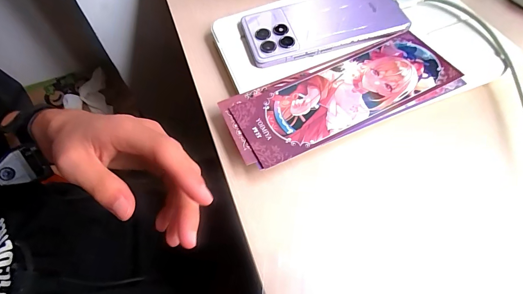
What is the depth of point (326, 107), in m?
0.266
